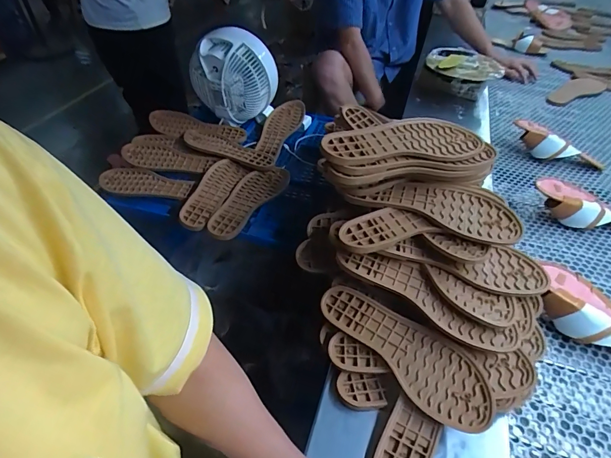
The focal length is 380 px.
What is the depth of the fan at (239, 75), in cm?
90.5
